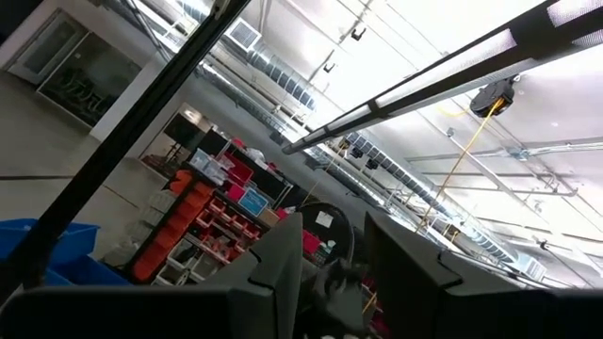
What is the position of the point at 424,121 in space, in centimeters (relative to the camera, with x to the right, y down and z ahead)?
(140.7, -57.9, 350.1)

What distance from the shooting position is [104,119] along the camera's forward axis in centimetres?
539.3

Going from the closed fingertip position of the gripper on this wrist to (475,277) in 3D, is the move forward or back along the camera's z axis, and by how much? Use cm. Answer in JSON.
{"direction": "back", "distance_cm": 4.9}

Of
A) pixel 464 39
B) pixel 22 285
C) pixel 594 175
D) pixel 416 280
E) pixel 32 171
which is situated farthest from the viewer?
pixel 32 171

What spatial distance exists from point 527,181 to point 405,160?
1.626 meters

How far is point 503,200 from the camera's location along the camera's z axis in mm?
3855

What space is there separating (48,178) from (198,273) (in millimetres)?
2719

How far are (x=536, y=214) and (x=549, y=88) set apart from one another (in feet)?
6.663

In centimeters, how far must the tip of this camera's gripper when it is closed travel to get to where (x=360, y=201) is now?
554.8

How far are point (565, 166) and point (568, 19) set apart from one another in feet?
8.231

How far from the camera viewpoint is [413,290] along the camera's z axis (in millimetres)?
69

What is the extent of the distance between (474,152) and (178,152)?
4540mm

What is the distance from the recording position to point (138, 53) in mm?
5359

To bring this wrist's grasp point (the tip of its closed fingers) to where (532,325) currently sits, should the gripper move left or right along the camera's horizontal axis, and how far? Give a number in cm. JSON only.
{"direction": "right", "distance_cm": 1.8}

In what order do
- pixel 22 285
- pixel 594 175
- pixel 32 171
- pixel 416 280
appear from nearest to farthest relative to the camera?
pixel 416 280, pixel 22 285, pixel 594 175, pixel 32 171

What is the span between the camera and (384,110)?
2.079 metres

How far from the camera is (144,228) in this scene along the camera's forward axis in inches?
102.16

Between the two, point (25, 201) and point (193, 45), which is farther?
point (25, 201)

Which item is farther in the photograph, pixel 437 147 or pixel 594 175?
pixel 437 147

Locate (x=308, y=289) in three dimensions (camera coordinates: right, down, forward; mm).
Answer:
(6, 126, 326)

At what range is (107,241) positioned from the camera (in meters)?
2.978

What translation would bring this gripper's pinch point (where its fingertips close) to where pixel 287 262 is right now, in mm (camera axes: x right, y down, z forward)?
(-14, 2, -40)

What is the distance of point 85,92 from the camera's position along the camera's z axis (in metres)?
5.309

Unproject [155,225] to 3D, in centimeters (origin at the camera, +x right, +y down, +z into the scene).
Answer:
(-124.4, 45.4, 256.3)

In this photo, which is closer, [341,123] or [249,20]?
[341,123]

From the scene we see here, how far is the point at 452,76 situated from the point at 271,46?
10.042 feet

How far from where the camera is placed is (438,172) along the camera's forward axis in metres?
4.342
